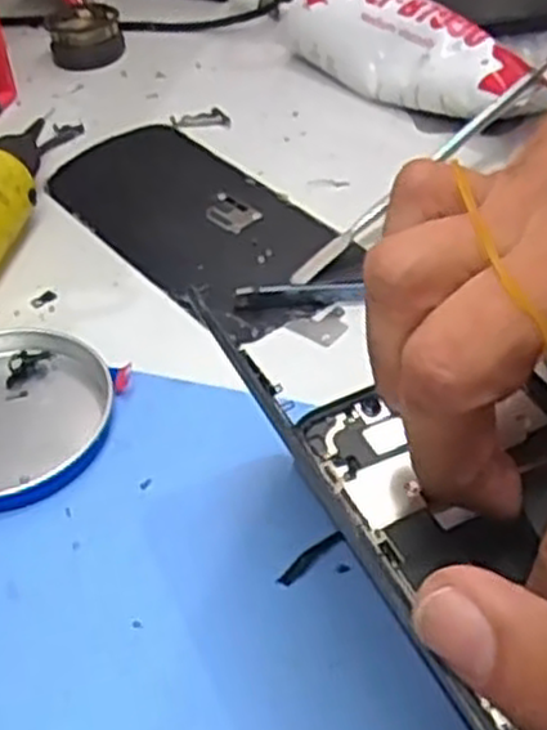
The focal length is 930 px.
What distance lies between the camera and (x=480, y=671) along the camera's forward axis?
134mm

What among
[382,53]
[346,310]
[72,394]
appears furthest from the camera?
[382,53]

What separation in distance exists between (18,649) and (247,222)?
0.183 meters

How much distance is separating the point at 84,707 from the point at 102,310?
14.6 centimetres

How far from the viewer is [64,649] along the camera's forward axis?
0.227 m

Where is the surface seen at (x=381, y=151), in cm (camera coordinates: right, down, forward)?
(4.6, -9.1, 38.9)

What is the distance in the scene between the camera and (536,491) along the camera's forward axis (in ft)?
0.753

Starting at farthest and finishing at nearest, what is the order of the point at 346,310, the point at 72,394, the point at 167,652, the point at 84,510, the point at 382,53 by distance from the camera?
the point at 382,53, the point at 346,310, the point at 72,394, the point at 84,510, the point at 167,652

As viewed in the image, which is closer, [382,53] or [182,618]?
[182,618]

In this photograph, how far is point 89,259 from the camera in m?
0.347

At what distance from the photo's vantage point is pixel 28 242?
35.4 centimetres

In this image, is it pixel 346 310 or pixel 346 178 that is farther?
pixel 346 178

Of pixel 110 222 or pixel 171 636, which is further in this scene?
pixel 110 222

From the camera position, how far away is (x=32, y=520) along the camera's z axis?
0.253 m

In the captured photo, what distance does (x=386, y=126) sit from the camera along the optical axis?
0.406 metres

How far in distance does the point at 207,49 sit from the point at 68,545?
1.005 ft

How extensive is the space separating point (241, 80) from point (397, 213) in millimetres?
247

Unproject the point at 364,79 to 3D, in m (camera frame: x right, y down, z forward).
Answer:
(0.042, -0.131, 0.415)

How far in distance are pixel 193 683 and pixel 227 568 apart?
0.097 ft

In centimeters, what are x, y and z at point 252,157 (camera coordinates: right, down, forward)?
(-0.9, -9.0, 39.3)

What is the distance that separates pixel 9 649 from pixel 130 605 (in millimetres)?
30

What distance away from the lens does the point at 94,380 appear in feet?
0.942

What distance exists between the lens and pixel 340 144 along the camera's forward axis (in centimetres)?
39.4
